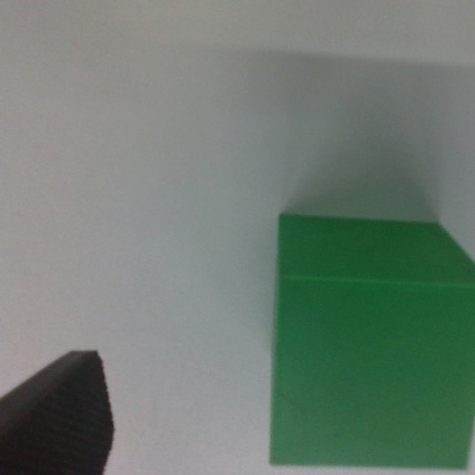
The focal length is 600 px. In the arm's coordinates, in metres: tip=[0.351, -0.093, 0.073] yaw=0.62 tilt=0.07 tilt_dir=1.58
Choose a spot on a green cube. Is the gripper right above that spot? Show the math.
Green cube: at (376, 342)
Spot straight below the gripper: (332, 337)
Offset right in the image ≈ 0.010 m
Offset up in the image ≈ -0.001 m
Image right, in the arm's axes = (cos(yaw), sin(yaw)) = (cos(0.62), sin(0.62)) = (0.814, 0.581)
Image up, in the arm's axes = (-sin(yaw), cos(yaw)) = (-0.581, 0.814)
Move = offset right × image right + offset up × image up = 0.010 × (0.814, 0.581) + (-0.001) × (-0.581, 0.814) = (0.009, 0.005) m
Goal = tip + move = (0.351, -0.093) + (0.009, 0.005) = (0.360, -0.088) m
Length of the move = √(0.009² + 0.005²) = 0.010 m
Lined up (within 0.02 m)? 0.010 < 0.02, so yes
